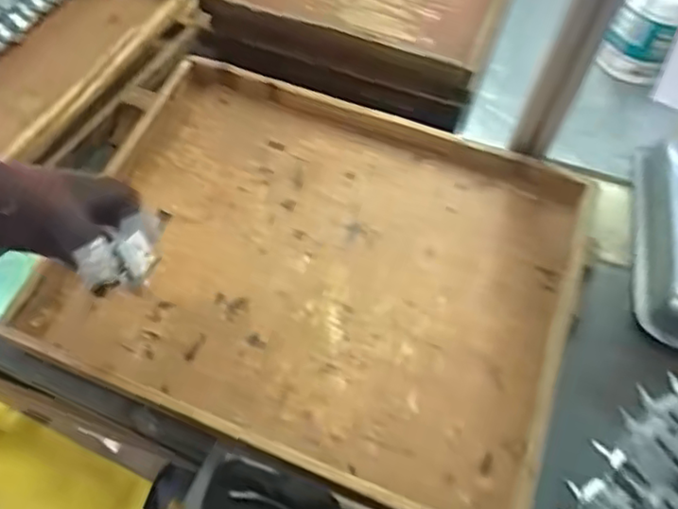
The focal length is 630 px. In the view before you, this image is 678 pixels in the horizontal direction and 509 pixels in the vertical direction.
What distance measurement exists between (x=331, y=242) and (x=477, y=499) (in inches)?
11.10

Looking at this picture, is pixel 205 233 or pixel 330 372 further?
pixel 205 233

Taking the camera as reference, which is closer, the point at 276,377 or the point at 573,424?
the point at 276,377

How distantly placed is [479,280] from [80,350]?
40.4 centimetres

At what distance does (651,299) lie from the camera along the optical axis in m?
0.727

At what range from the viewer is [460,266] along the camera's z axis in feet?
2.201

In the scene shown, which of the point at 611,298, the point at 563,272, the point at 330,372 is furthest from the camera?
the point at 611,298

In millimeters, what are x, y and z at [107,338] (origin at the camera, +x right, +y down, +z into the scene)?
(-227, 82, 602)

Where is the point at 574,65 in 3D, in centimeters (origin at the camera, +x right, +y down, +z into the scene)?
(31.7, -25.7, 89.2)

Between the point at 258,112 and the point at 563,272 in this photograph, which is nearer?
the point at 563,272

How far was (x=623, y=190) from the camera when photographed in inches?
34.56

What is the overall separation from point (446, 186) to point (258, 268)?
0.227 m

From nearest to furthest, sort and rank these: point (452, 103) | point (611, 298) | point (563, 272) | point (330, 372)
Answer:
point (330, 372) → point (563, 272) → point (611, 298) → point (452, 103)

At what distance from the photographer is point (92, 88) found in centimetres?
71.4

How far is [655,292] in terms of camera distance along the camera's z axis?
28.60 inches

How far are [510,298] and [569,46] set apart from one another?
0.498m

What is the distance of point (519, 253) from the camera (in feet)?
2.228

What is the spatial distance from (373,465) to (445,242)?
0.248 m

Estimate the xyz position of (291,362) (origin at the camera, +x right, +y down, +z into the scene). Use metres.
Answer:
(-0.045, 0.102, 0.598)

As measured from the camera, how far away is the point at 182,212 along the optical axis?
0.677m

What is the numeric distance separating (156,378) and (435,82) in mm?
538

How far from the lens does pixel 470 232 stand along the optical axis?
69.0 cm

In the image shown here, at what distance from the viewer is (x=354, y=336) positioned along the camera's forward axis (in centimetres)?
61.3
